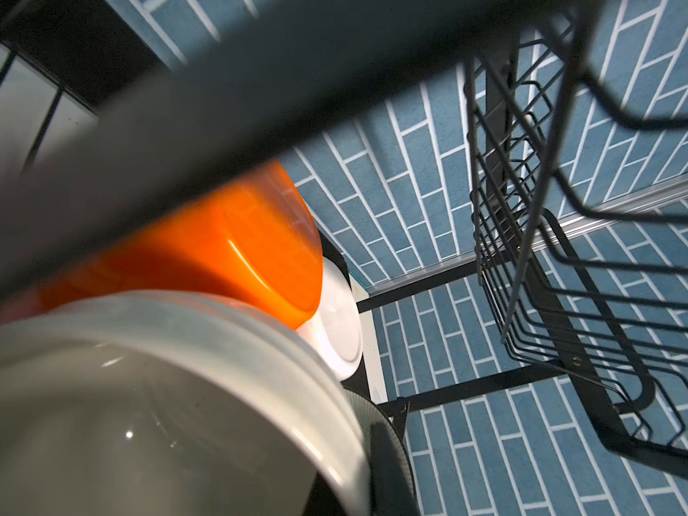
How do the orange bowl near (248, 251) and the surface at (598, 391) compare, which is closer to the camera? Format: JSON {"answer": "orange bowl near (248, 251)"}
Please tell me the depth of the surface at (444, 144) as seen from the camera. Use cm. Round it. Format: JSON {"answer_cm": 40}
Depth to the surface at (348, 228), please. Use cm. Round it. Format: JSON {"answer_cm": 52}
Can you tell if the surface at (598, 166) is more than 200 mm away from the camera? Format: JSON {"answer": true}
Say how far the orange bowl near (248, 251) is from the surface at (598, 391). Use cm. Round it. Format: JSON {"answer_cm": 25}
